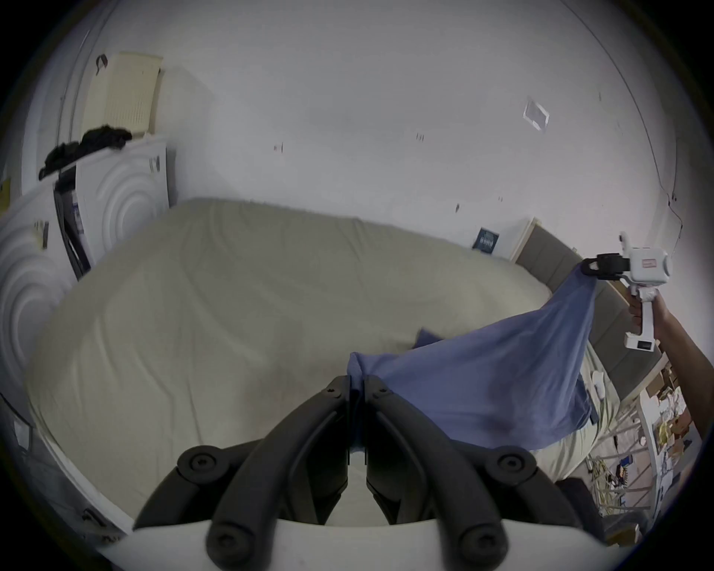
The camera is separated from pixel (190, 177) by 814 millimeters.
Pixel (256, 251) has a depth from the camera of 556 millimeters.
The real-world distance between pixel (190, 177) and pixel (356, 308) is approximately 1161 millimeters.
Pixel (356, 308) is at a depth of 478 millimeters.
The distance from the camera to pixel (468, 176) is 941 millimeters.
